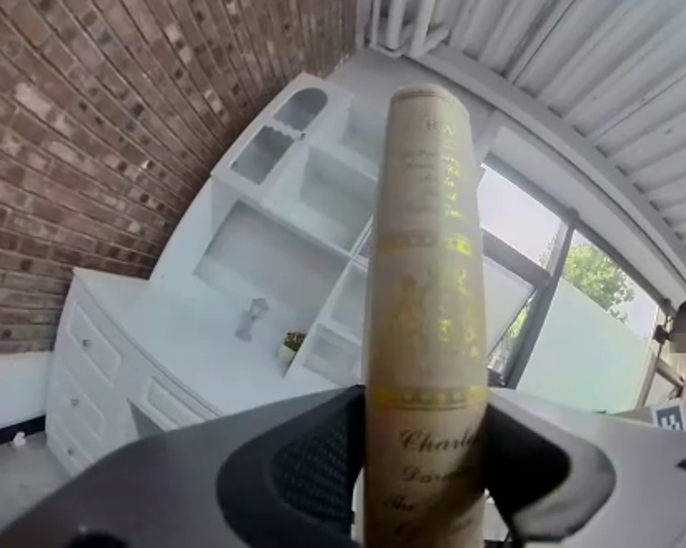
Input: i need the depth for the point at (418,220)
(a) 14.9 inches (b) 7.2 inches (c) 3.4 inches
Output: (c) 3.4 inches
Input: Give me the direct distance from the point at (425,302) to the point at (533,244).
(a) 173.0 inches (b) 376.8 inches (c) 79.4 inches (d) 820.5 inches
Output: (c) 79.4 inches
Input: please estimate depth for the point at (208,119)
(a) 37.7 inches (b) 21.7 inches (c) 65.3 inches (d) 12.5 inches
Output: (a) 37.7 inches
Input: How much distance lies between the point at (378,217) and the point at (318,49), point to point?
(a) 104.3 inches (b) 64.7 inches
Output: (b) 64.7 inches
